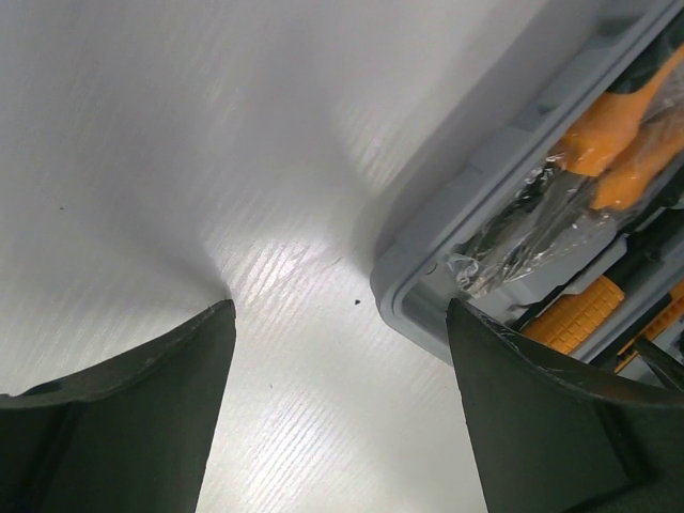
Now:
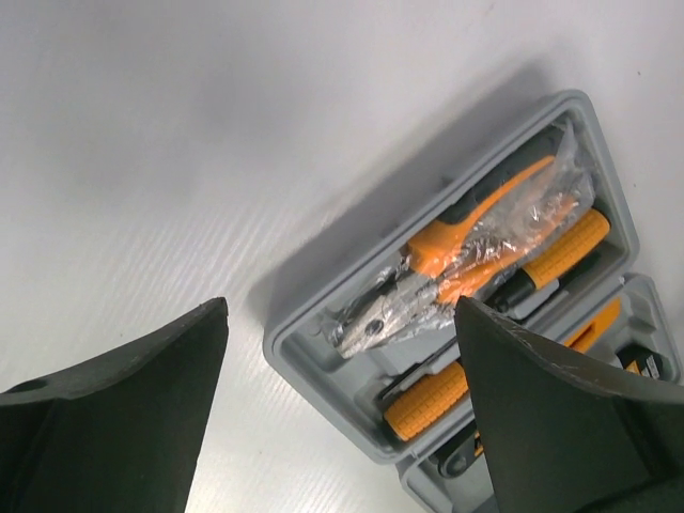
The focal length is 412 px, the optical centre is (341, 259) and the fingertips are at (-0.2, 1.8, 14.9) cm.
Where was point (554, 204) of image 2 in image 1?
out of view
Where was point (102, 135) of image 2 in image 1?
out of view
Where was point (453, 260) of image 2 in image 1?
[626, 144]
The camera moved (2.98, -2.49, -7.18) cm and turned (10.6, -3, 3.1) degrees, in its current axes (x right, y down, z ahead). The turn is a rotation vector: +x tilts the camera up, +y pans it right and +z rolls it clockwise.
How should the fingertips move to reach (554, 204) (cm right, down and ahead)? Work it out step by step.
Same point in image 1: out of view, so can't triangulate
Depth by eye ≈ 21.2 cm
Right of the camera ≈ 11.1 cm
Down from the camera ≈ -2.9 cm
From the fingertips = (right, down, depth) − fingertips = (11.1, -2.9, 21.2) − (-0.2, 1.8, 14.9) = (11.3, -4.7, 6.3) cm
Between the fingers? no
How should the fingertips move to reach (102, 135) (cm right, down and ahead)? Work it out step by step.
Same point in image 1: out of view, so can't triangulate
Depth by eye ≈ 16.3 cm
Right of the camera ≈ -9.6 cm
Down from the camera ≈ -5.0 cm
From the fingertips = (right, down, depth) − fingertips = (-9.6, -5.0, 16.3) − (-0.2, 1.8, 14.9) = (-9.4, -6.8, 1.4) cm
Between the fingers? no
